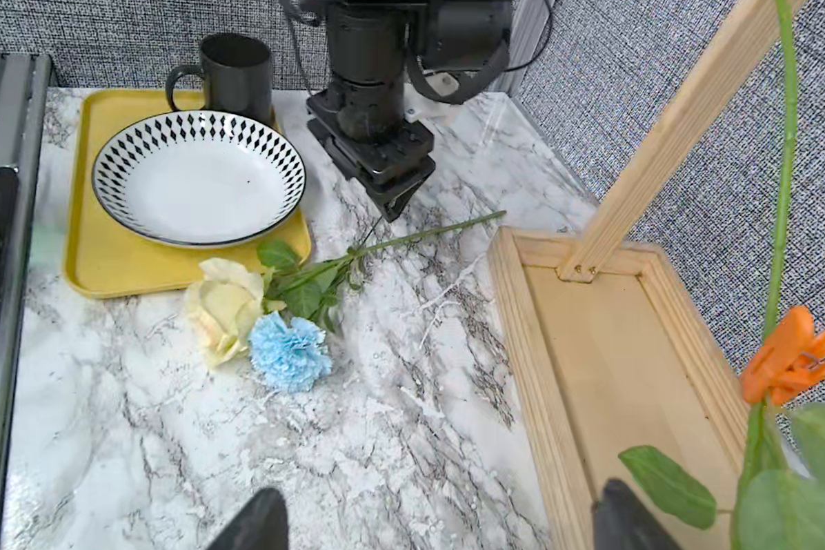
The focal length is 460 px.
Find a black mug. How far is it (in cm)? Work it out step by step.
Location: (236, 59)
Edge pixels: (217, 109), (229, 33)
Span in the image = sqrt((229 - 217)^2 + (109 - 33)^2) = 77 px
Actual span: about 9.7 cm
Distance from the camera = focal length * actual span / span in the image = 460 * 9.7 / 77 = 57.9 cm
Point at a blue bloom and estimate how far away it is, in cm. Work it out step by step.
Location: (292, 363)
Edge pixels: (279, 313), (299, 392)
Span in the image = sqrt((299 - 279)^2 + (392 - 313)^2) = 81 px
Actual span: about 6.9 cm
Distance from the camera = focal length * actual span / span in the image = 460 * 6.9 / 81 = 39.2 cm
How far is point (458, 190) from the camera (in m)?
0.687
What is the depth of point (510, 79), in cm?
94.7
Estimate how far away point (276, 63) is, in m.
0.765
